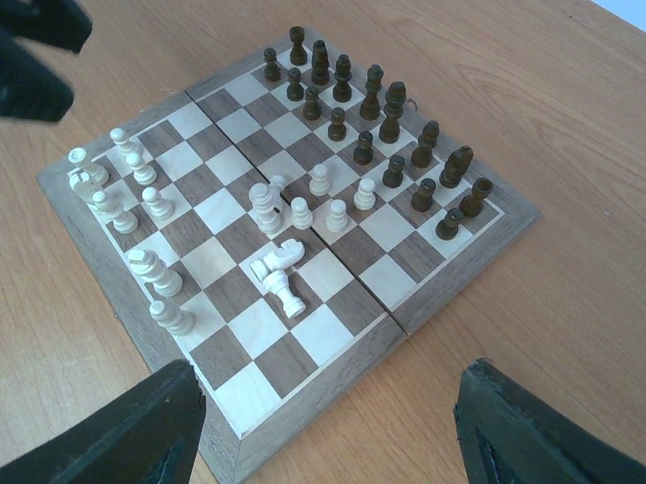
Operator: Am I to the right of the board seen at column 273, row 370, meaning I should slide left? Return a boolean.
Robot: True
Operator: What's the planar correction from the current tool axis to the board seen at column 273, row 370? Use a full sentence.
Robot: Aligning the claw with the board seen at column 273, row 370 in gripper coordinates takes 1.4 in to the left and 4.3 in down.
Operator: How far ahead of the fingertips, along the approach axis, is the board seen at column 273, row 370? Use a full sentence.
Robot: The axial distance from the jaws to the board seen at column 273, row 370 is 4.6 in.
